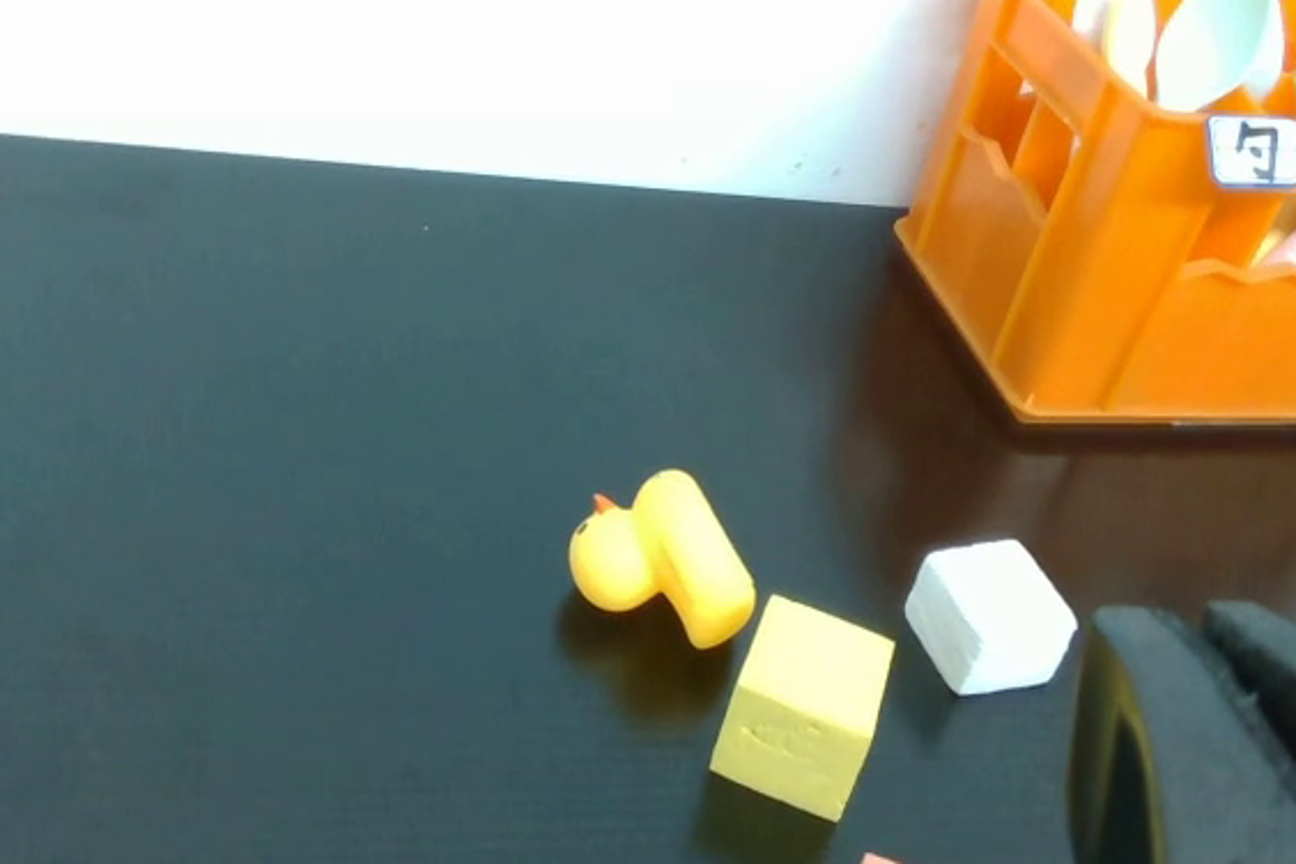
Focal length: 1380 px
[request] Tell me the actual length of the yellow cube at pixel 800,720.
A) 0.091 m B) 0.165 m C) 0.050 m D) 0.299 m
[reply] C
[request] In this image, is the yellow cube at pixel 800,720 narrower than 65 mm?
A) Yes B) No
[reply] A
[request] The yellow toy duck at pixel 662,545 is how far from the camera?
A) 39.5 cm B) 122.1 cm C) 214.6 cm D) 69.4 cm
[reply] A
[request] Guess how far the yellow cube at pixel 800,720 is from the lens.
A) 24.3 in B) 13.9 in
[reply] B
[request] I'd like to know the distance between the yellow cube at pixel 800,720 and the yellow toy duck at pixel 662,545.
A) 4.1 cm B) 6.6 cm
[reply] B
